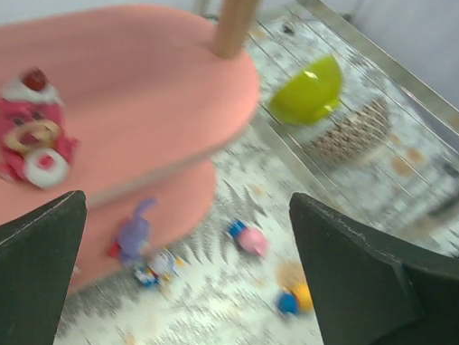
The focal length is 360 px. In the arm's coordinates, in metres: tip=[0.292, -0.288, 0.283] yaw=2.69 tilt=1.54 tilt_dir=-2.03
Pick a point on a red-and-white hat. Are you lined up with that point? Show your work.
Red-and-white hat: pixel (32, 87)
Spot straight below the gripper: (133, 332)
Error right in the image ≈ -0.081 m
Error up in the image ≈ 0.061 m
Image right, in the arm's axes = (cos(yaw), sin(yaw)) = (cos(2.69), sin(2.69)) = (-0.900, 0.436)
Image up, in the arm's axes = (-sin(yaw), cos(yaw)) = (-0.436, -0.900)
Move = error right × image right + error up × image up = -0.081 × (-0.900, 0.436) + 0.061 × (-0.436, -0.900) = (0.046, -0.090) m
Target = tip + move = (0.292, -0.288) + (0.046, -0.090) = (0.338, -0.378) m
Length of the move = √(0.046² + (-0.090)²) = 0.101 m
Lined up (within 0.02 m)? 0.101 ≥ 0.02, so no
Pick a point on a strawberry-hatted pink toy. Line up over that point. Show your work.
Strawberry-hatted pink toy: pixel (250, 238)
Spot straight below the gripper: (133, 332)
Error right in the image ≈ 0.121 m
Error up in the image ≈ 0.100 m
Image right, in the arm's axes = (cos(yaw), sin(yaw)) = (cos(2.69), sin(2.69)) = (-0.900, 0.436)
Image up, in the arm's axes = (-sin(yaw), cos(yaw)) = (-0.436, -0.900)
Move = error right × image right + error up × image up = 0.121 × (-0.900, 0.436) + 0.100 × (-0.436, -0.900) = (-0.152, -0.037) m
Target = tip + move = (0.292, -0.288) + (-0.152, -0.037) = (0.140, -0.325) m
Length of the move = √((-0.152)² + (-0.037)²) = 0.156 m
Lined up before the move (within 0.02 m)? 0.156 ≥ 0.02, so no
